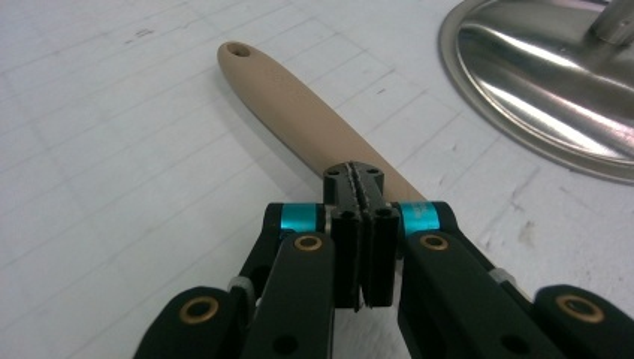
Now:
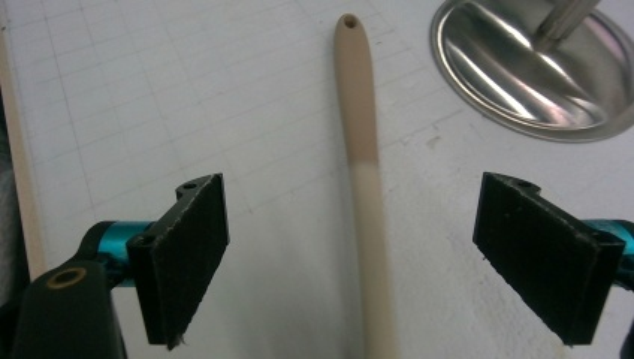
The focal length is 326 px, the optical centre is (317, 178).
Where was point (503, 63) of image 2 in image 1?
[560, 89]
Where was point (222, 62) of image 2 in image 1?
[144, 169]
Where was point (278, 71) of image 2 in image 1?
[245, 165]
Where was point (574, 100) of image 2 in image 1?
out of view
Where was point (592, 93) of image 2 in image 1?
out of view
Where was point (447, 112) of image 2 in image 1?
[522, 177]
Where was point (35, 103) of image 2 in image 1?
out of view
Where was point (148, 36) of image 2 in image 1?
[2, 150]
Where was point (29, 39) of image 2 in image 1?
out of view
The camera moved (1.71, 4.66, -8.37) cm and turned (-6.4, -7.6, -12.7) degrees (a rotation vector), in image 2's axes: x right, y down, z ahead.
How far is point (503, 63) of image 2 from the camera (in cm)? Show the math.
Match in image 1: (560, 89)
Lens distortion: small
With the camera's turn undone = (560, 89) rotated by (6.4, 7.6, 12.7) degrees = (665, 106)
Shift in x = 665 - 503 = 162 px
Pixels from centre = 665 - 317 = 348 px
Depth = (focal length * move right - pixels from centre * move ahead) / shift = (326 * 1.71 - 348 * (-8.37)) / 162 = (557.46 - (-2912.76)) / 162 = 3470.22 / 162 = 21.4 cm
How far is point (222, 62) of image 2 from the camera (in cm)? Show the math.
Match in image 1: (144, 169)
Lens distortion: small
With the camera's turn undone = (144, 169) rotated by (6.4, 7.6, 12.7) degrees = (203, 102)
Shift in y = 102 - 62 = 40 px
Pixels from centre = 102 - 178 = -76 px
Depth = (focal length * move down - pixels from centre * move ahead) / shift = (326 * 4.66 - (-76) * (-8.37)) / 40 = (1519.16 - 636.12) / 40 = 883.04 / 40 = 22.1 cm
